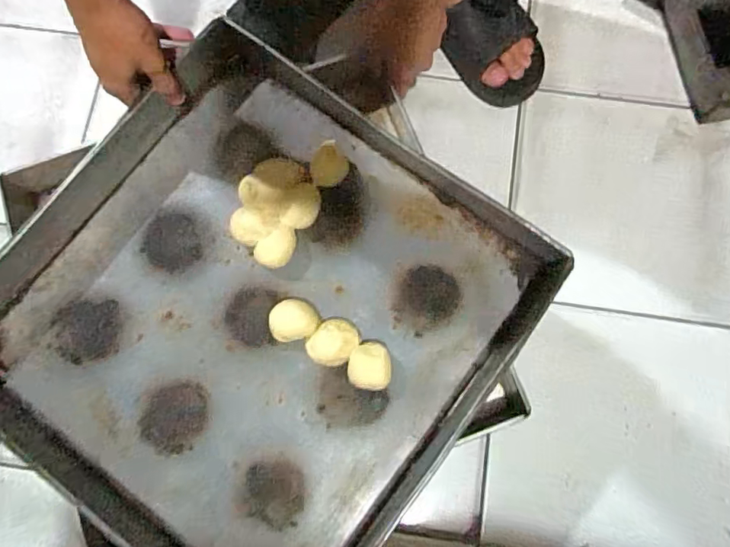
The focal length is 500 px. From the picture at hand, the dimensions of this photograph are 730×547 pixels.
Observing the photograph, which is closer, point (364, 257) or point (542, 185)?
point (364, 257)

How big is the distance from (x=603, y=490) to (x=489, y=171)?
432mm

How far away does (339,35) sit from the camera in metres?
0.728

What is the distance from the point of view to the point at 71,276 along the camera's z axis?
54.9cm

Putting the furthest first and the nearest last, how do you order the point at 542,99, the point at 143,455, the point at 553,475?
the point at 542,99
the point at 553,475
the point at 143,455

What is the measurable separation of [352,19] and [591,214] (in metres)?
0.440

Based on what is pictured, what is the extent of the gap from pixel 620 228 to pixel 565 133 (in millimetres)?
153

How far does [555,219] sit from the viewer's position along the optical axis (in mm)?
686

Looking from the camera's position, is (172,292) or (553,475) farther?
(553,475)

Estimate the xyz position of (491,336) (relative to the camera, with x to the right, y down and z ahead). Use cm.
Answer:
(13.2, 6.5, 52.2)

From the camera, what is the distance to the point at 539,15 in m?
0.736

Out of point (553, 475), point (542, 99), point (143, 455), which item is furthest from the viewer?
point (542, 99)

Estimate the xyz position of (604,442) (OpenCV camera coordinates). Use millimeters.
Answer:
(301, 212, 631)

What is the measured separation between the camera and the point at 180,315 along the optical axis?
0.538 meters

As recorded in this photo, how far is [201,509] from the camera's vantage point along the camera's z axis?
49.6 cm

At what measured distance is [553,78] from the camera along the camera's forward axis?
0.722 metres

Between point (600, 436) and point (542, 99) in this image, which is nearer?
point (600, 436)

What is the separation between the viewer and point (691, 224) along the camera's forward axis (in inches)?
26.53

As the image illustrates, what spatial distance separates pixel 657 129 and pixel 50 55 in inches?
34.43

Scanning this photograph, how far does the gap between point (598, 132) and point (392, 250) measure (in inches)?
15.16

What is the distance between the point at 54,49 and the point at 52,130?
12.2cm

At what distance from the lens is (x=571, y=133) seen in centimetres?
70.7

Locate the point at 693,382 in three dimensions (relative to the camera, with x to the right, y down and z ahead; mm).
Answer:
(415, 138, 634)
